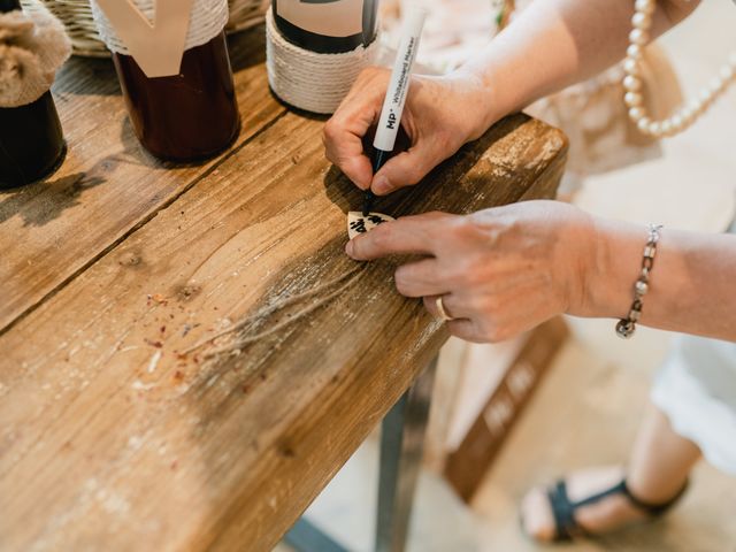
1. From this vantage point, how far off is the glass bottle seen at <183, 104>? A rough figure will do.
27 inches.
2. how wide is the glass bottle seen at <183, 104>, more than 1.9 inches? True or false?
True.
3. Work out how far the black sandal seen at <570, 507> is from the camera's viewpoint. A rough figure will do.
46 inches.
4. How much does the silver bracelet seen at <641, 284> measure along its longest side? A rough figure will do.
3 inches.
